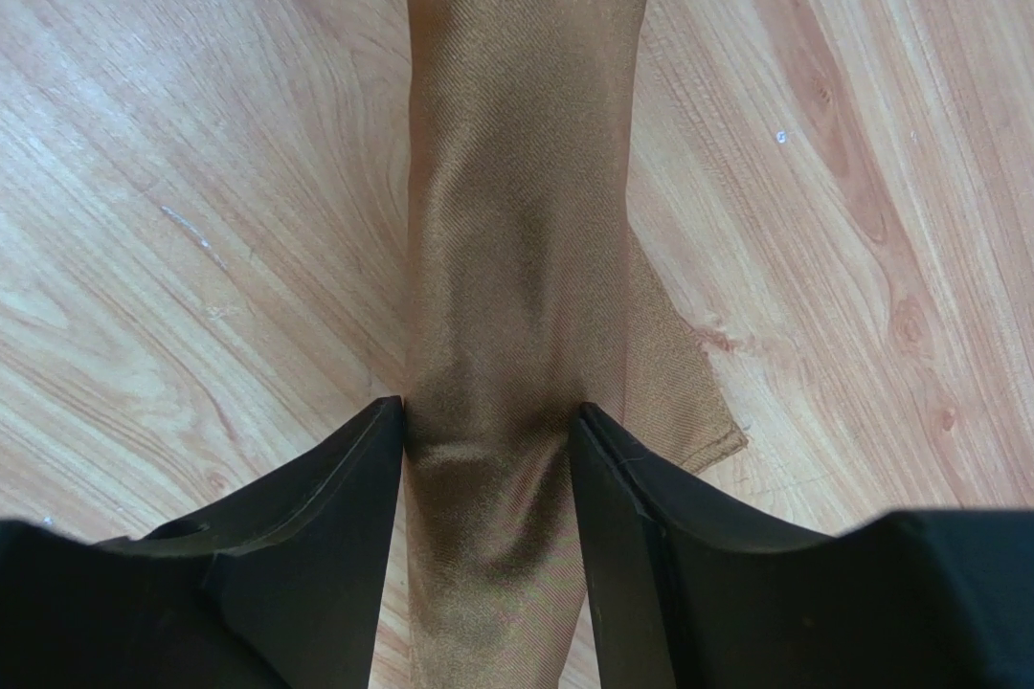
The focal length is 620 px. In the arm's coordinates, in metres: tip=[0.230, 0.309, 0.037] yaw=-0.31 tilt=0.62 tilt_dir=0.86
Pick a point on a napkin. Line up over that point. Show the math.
Napkin: pixel (515, 215)
Going straight down, the gripper lands at: (484, 413)
Offset right in the picture ≈ 0.008 m
Offset up in the picture ≈ 0.047 m
Picture right, in the arm's axes = (cos(yaw), sin(yaw)) = (cos(-0.31), sin(-0.31)) = (0.952, -0.305)
Picture up, in the arm's axes = (-sin(yaw), cos(yaw)) = (0.305, 0.952)
Move = offset right * picture right + offset up * picture up = 0.008 * (0.952, -0.305) + 0.047 * (0.305, 0.952) = (0.022, 0.042) m
Goal = tip + move = (0.230, 0.309) + (0.022, 0.042) = (0.252, 0.351) m
Distance to move = sqrt(0.022^2 + 0.042^2) = 0.047 m
Lined up already (within 0.02 m)? 0.047 >= 0.02, so no
